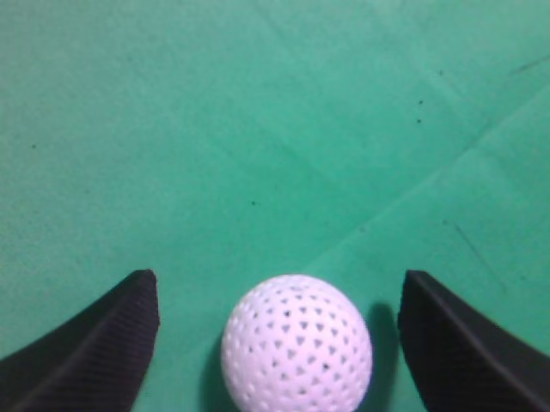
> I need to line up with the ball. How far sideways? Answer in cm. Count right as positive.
0.3
